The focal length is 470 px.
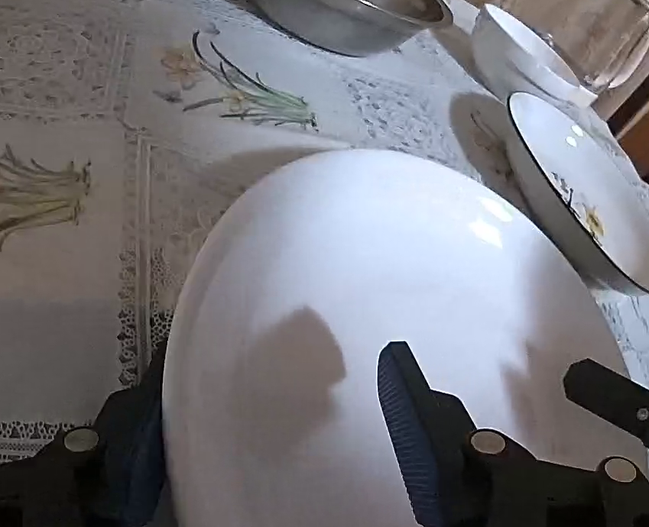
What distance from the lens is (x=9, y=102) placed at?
140mm

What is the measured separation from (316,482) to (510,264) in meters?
0.134

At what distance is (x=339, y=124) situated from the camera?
9.01 inches

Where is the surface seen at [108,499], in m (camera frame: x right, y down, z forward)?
(-0.034, 0.039, 0.064)

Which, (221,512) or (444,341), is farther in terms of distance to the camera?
(444,341)

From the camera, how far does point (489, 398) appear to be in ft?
0.578

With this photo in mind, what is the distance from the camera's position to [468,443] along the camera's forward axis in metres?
0.080

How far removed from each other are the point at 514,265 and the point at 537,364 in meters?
0.047

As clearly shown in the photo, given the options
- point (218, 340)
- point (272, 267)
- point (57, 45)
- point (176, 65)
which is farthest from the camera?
point (176, 65)

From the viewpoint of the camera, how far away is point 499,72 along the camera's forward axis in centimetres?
35.0

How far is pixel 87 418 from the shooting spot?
0.104 m

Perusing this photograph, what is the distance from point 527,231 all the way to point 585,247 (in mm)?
60

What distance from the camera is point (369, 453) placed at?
0.137 m

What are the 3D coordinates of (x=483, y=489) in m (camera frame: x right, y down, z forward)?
(0.028, 0.040, 0.073)

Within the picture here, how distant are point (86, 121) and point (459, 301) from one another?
16.6 centimetres

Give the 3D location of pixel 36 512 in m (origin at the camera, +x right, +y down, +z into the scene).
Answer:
(-0.043, 0.040, 0.055)

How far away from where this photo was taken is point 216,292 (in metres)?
0.111

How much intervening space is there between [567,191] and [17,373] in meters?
0.353

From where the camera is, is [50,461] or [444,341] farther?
[444,341]

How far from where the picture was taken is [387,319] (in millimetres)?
170

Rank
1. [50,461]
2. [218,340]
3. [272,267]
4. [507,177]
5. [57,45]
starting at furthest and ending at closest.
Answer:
1. [507,177]
2. [57,45]
3. [272,267]
4. [218,340]
5. [50,461]

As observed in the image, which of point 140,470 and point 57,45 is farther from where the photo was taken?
point 57,45

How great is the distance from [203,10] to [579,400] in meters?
0.275
